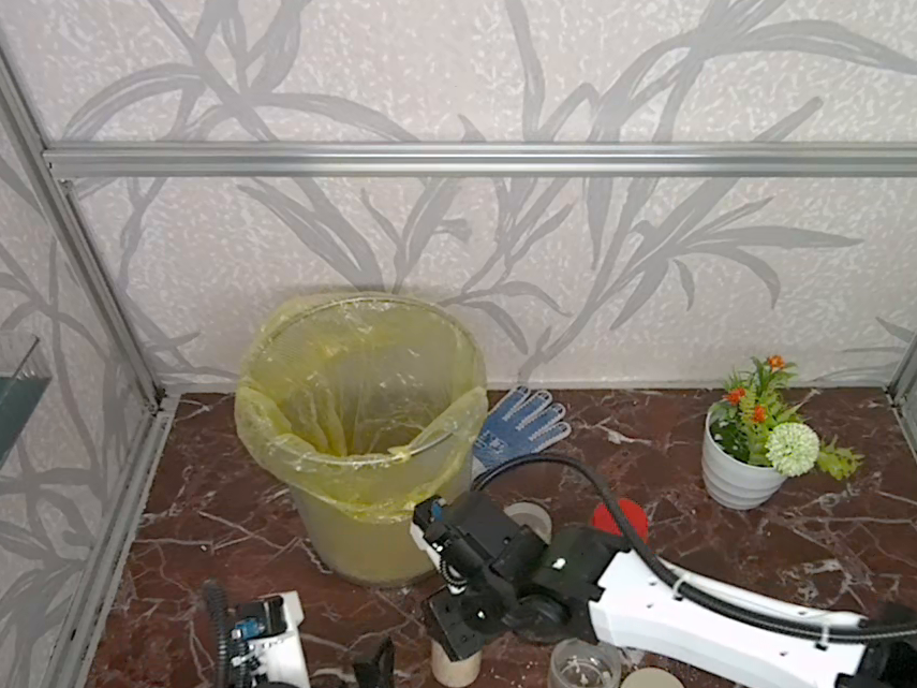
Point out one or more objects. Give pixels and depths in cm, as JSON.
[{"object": "white pot artificial flowers", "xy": [751, 436], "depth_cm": 98.6}]
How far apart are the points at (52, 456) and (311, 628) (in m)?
0.408
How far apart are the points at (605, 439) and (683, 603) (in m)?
0.648
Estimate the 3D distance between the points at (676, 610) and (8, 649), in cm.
80.2
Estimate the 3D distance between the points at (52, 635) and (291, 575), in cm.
31.2
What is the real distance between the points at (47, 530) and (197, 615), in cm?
22.5
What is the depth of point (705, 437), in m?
1.043
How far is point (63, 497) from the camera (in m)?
1.048
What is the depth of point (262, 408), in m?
0.829
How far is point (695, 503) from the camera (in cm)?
110.0
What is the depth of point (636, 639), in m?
0.571
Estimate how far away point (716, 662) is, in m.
0.534
